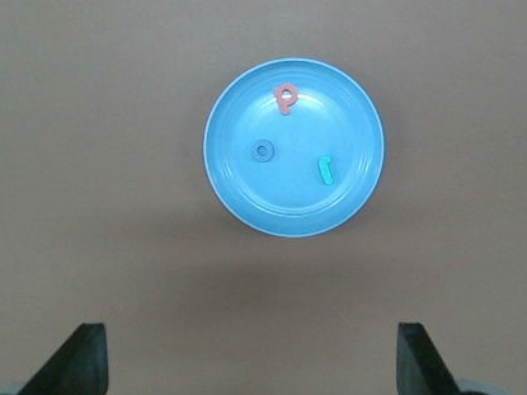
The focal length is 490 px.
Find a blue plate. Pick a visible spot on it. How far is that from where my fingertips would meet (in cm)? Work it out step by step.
Where the fingertips would meet: at (253, 333), depth ≈ 16.4 cm
Blue plate: at (243, 200), depth ≈ 55.1 cm
Forward = object depth - fingertip depth = 55.1 - 16.4 = 38.7 cm
Right of the fingertips ≈ -3.6 cm
Down from the fingertips ≈ -0.4 cm
Distance = √(forward² + right² + down²) = √(38.7² + (-3.6)² + (-0.4)²) = 38.9 cm
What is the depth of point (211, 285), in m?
0.57
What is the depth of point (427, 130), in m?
0.56
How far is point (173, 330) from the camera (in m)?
0.58
